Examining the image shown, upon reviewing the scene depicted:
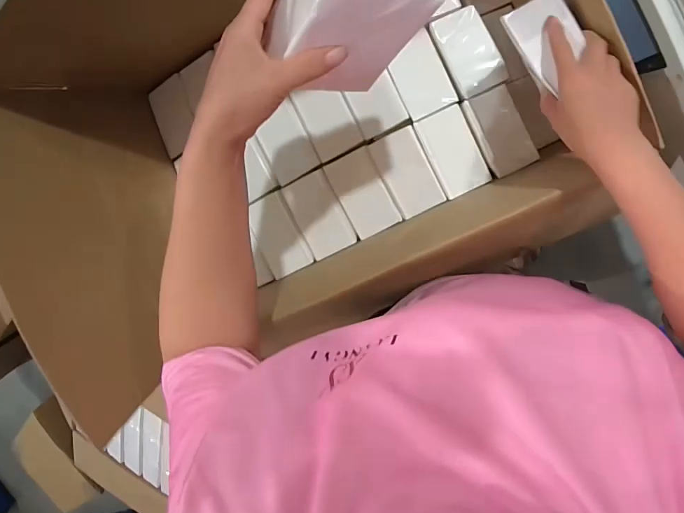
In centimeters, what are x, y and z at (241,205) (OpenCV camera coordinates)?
(-8.2, -3.8, 33.6)

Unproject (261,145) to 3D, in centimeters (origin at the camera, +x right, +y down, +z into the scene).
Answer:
(-12.4, -15.6, 60.8)

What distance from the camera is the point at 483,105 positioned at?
1.690ft

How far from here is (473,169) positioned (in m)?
0.56

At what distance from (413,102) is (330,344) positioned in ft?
1.22

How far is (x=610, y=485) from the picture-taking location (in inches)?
6.09

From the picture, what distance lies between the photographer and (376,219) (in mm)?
608

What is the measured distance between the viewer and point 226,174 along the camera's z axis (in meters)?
0.30

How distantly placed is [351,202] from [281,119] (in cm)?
15.7

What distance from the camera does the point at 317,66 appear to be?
28.0cm

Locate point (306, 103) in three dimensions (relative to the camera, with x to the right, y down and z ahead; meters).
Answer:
(-0.082, -0.292, 0.806)

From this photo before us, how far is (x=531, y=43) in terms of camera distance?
356mm

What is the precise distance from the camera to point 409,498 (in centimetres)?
18.0

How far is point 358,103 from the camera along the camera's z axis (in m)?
0.56
